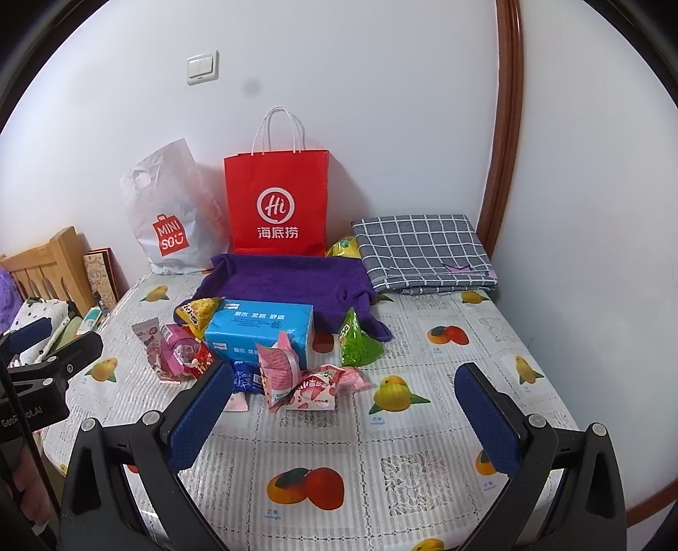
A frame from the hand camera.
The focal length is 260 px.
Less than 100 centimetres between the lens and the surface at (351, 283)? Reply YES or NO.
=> YES
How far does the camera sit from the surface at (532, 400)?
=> 30.3 centimetres
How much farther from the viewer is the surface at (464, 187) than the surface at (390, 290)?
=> 9.4 centimetres
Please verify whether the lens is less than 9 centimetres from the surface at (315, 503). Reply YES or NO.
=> NO
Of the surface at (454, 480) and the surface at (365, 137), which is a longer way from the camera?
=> the surface at (365, 137)
